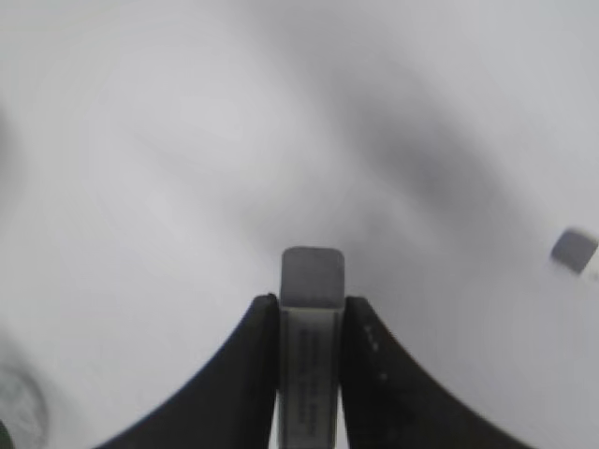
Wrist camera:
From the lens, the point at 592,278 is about 221 mm away.
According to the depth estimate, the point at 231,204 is 227 mm from the camera.
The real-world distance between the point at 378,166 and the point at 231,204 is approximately 74 mm.
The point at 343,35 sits 213 mm from the camera.
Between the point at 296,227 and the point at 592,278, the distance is 143 mm.
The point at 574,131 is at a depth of 214 mm.
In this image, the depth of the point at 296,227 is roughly 226 mm.
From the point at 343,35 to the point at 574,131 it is 115 mm.
